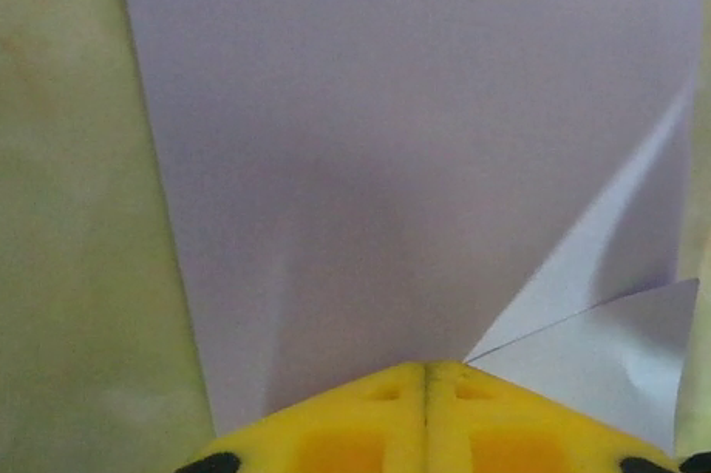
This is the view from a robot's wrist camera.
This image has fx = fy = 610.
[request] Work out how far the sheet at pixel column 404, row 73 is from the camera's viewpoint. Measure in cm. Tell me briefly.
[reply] 8.4 cm, roughly.
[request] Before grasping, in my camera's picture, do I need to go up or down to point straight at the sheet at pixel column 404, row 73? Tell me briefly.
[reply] Up, in the image.
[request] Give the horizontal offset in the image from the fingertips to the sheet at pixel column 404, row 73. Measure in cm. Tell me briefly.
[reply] Best guess: 0.3 cm to the left.
